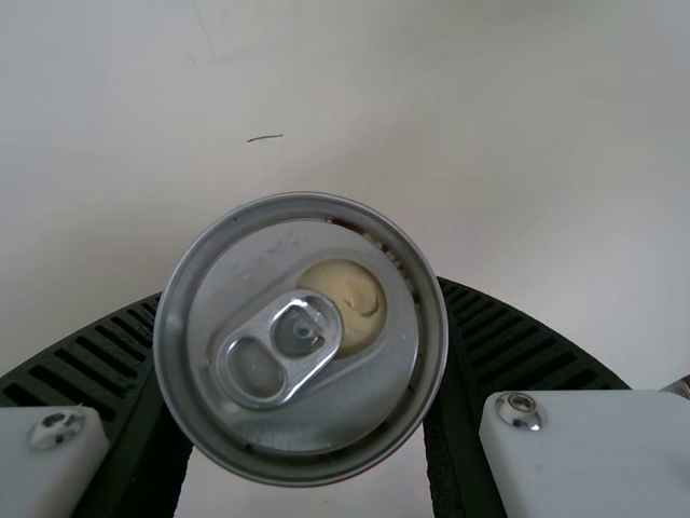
- Not the length, the width: how wide is the can?
- 2.3 inches
